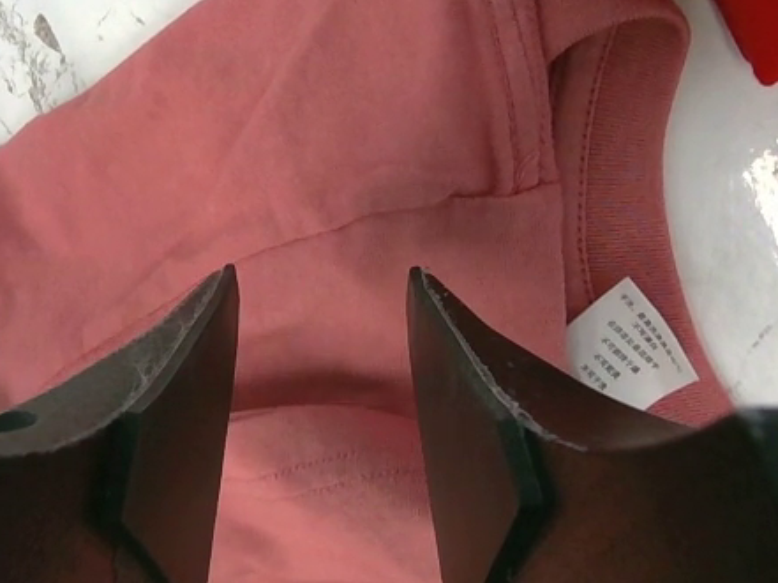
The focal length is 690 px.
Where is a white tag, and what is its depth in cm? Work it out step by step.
Pixel: (625, 350)
Opposite edges: (589, 308), (658, 397)
Apparent size = √((658 - 589)² + (397 - 308)²) = 113 px
Actual size ≈ 2.5 cm
Distance = focal length · actual size / apparent size = 690 · 2.5 / 113 = 15.3 cm
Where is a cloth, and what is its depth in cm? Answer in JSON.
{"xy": [433, 85], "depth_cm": 15.3}
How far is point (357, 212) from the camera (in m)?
0.168
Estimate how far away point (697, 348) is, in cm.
15.1
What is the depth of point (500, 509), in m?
0.070
